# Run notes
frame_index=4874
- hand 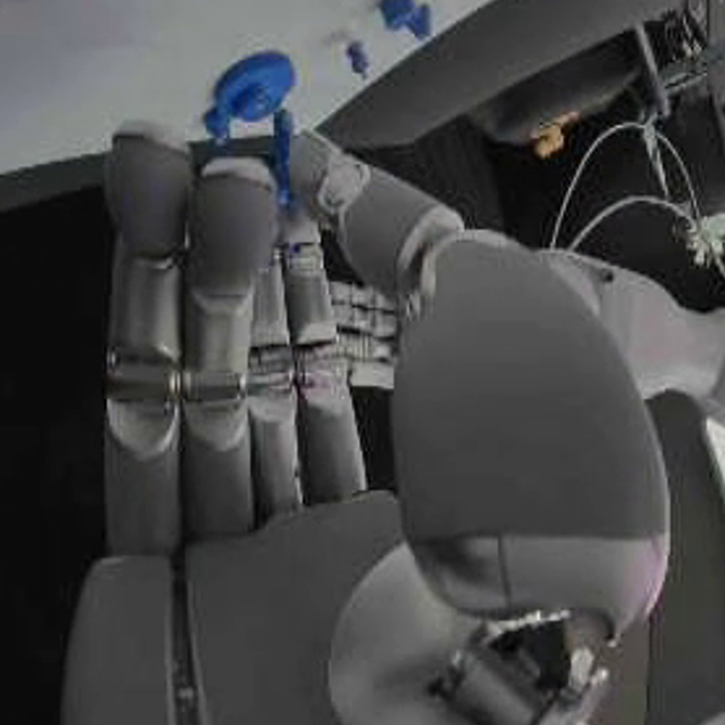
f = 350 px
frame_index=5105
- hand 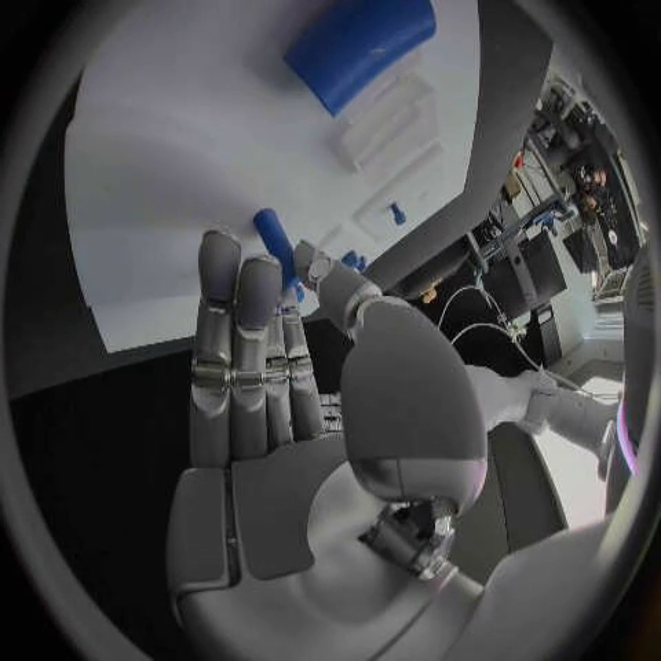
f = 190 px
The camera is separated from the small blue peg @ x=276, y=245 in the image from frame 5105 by 119 mm.
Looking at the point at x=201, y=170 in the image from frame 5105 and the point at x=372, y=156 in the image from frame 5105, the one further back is the point at x=372, y=156 in the image from frame 5105.
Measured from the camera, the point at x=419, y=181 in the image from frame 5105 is 162 mm away.
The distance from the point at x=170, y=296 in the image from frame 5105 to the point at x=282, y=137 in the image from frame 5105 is 149 mm.
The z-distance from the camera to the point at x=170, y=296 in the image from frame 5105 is 139 mm.
